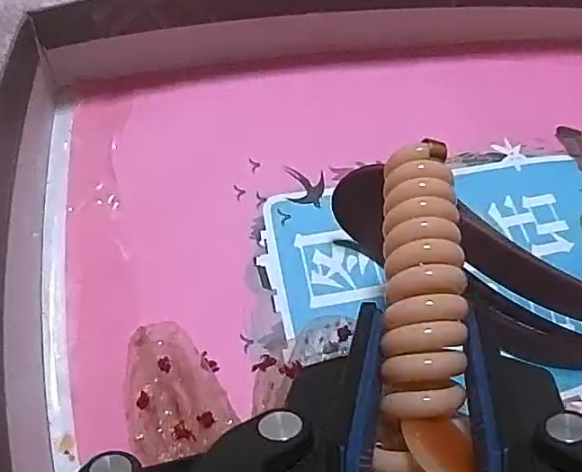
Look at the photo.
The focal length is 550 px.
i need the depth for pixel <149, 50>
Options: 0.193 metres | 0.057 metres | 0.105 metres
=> 0.193 metres
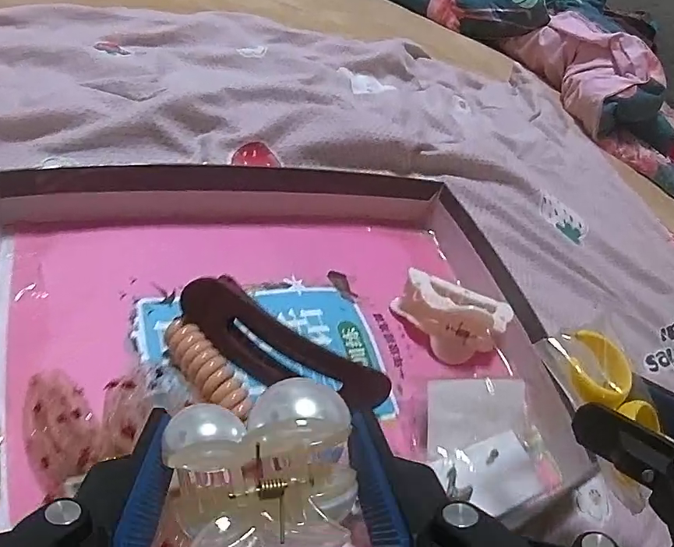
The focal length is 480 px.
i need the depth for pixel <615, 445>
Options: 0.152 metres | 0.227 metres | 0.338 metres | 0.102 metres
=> 0.152 metres
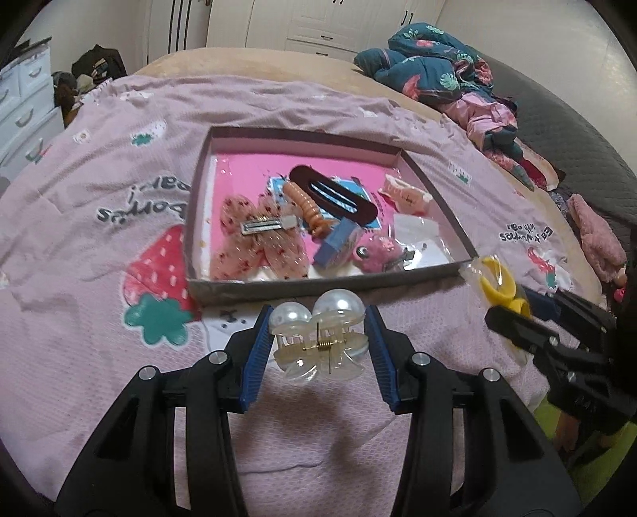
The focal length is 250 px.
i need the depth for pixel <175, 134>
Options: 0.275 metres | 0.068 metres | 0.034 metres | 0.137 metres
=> 0.275 metres
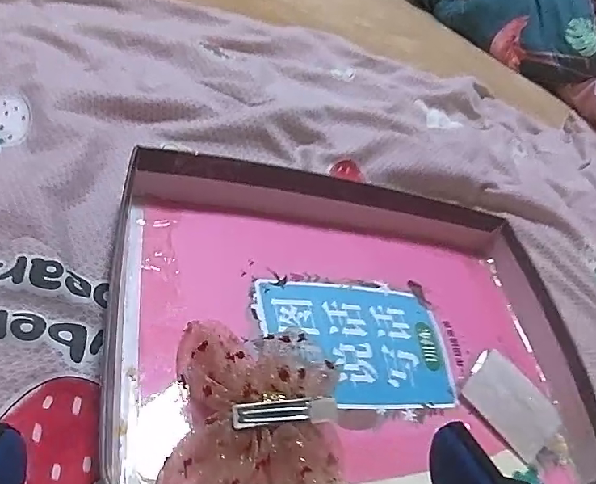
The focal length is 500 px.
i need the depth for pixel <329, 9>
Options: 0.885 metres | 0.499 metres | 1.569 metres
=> 0.885 metres
